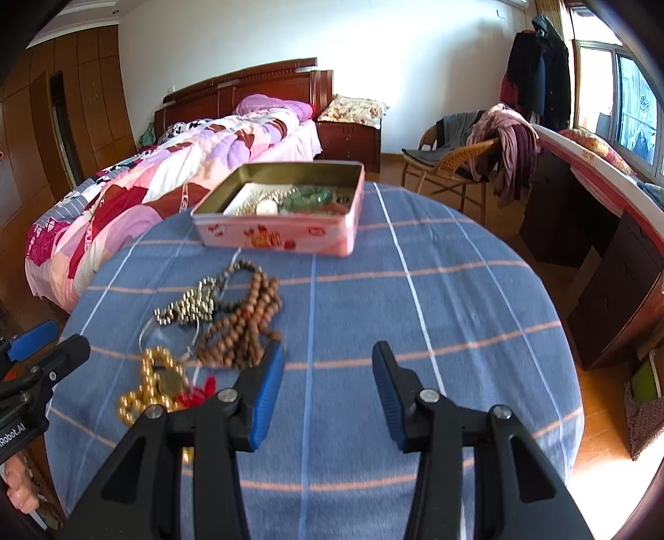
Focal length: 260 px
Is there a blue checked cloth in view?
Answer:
yes
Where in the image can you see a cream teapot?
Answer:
I don't see the cream teapot anywhere in the frame.
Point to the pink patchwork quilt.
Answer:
(166,166)
